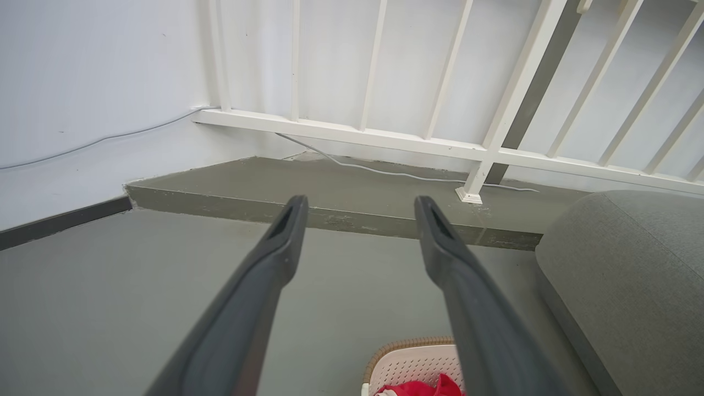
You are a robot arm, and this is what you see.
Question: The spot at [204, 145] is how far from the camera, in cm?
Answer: 80.1 cm

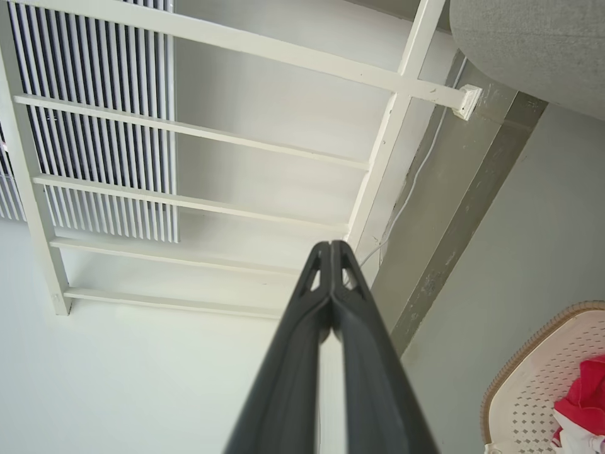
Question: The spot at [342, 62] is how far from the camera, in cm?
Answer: 64.1 cm

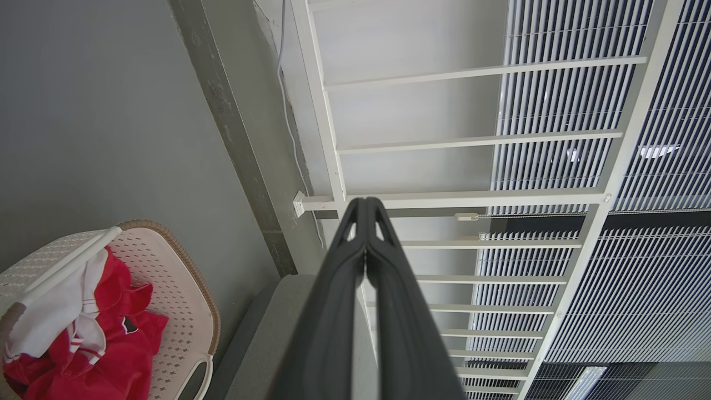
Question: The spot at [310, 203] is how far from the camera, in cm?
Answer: 97.1 cm

